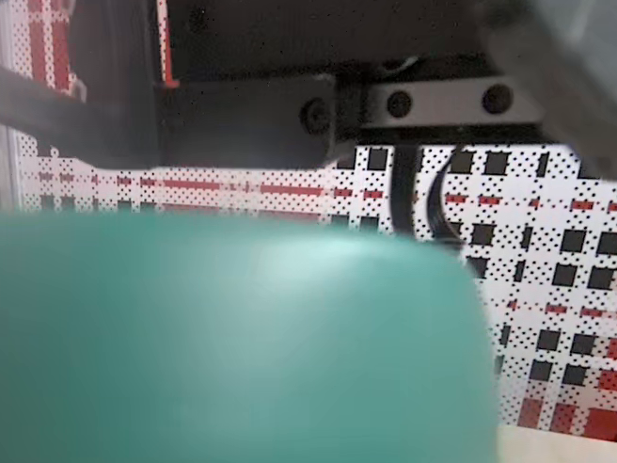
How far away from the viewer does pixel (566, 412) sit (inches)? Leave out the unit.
30.6
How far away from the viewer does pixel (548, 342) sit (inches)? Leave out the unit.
30.0
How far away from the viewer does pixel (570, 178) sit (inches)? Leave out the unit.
28.6
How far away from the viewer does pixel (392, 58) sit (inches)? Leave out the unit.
6.0
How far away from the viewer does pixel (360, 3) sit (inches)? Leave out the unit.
6.0
